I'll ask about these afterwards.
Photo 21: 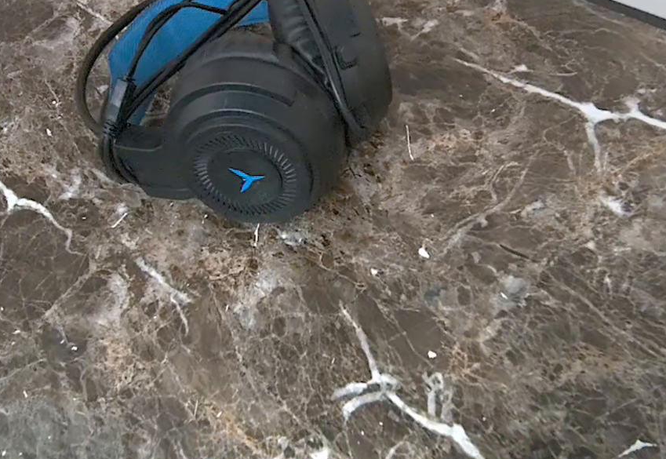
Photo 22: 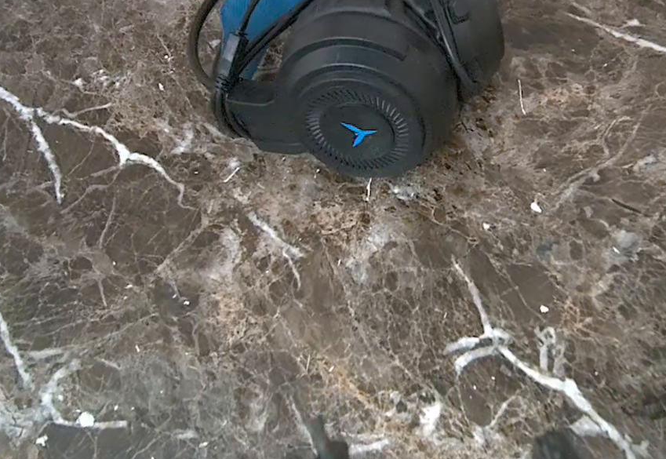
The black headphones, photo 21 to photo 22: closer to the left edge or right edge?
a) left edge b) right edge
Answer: b
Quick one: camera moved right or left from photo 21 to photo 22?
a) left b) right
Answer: a
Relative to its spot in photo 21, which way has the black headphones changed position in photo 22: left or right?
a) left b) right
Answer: b
